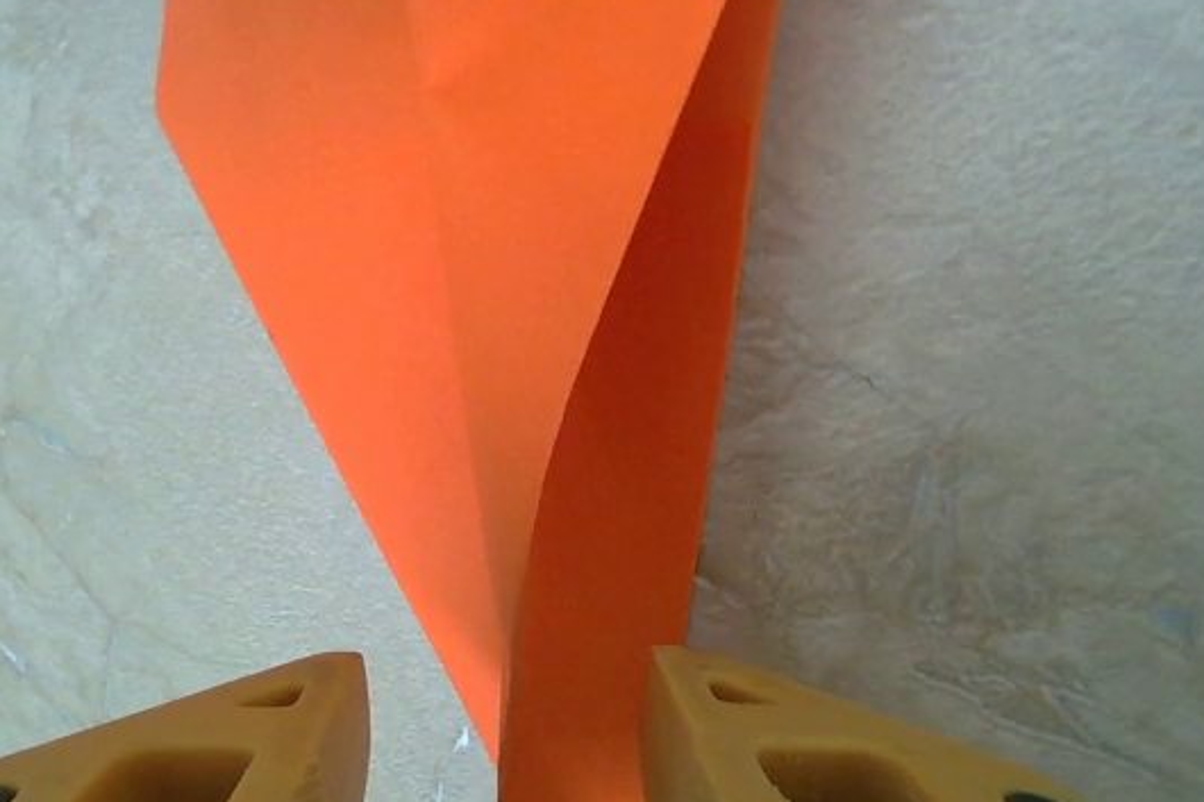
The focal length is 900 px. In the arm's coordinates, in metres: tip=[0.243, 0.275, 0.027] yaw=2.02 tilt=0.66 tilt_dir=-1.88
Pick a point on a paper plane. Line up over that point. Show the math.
Paper plane: pixel (530, 282)
Spot straight below the gripper: (562, 653)
Gap right in the image ≈ -0.004 m
Gap up in the image ≈ 0.043 m
Image right, in the arm's axes = (cos(yaw), sin(yaw)) = (cos(2.02), sin(2.02)) = (-0.434, 0.901)
Image up, in the arm's axes = (-sin(yaw), cos(yaw)) = (-0.901, -0.434)
Move = gap right × image right + gap up × image up = -0.004 × (-0.434, 0.901) + 0.043 × (-0.901, -0.434) = (-0.037, -0.022) m
New position = tip + move = (0.243, 0.275) + (-0.037, -0.022) = (0.206, 0.253) m
Distance to move = √((-0.037)² + (-0.022)²) = 0.043 m
Lined up already (within 0.02 m)? 0.043 ≥ 0.02, so no
